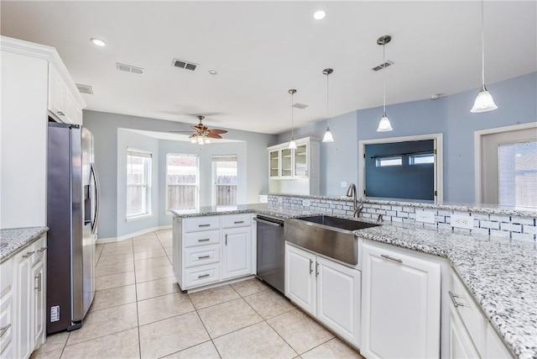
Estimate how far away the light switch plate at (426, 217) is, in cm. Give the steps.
Edge pixels: (415, 216), (434, 217)
Actual span ≈ 15.2 cm
Apparent span = √((434 - 415)² + (217 - 216)²) = 19 px
Focal length ≈ 230 px
Distance = focal length × actual span / apparent span = 230 × 15.2 / 19 = 184.0 cm
